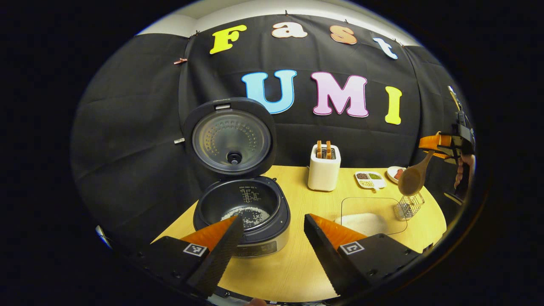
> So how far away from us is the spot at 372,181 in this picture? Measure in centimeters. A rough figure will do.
54
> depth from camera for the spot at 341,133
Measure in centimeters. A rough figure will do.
73
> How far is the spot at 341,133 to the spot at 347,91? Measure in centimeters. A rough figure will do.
30
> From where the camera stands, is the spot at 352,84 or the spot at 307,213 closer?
spot at 307,213
